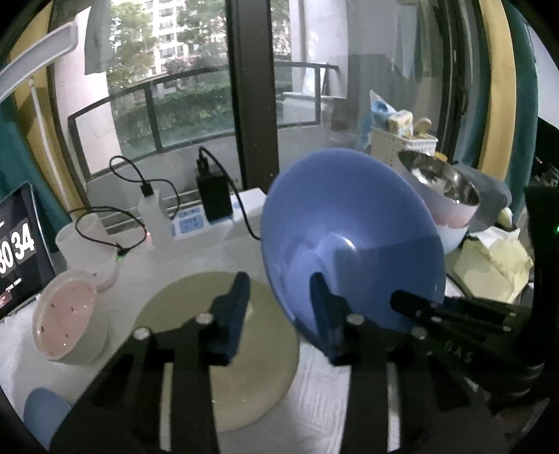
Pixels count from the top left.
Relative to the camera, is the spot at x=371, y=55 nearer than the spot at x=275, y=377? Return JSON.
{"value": false}

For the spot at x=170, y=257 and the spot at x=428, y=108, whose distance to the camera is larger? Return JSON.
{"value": "spot at x=428, y=108"}

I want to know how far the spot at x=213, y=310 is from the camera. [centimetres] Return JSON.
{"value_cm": 9.2}

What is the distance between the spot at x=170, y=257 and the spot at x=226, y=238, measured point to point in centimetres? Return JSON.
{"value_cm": 7.9}

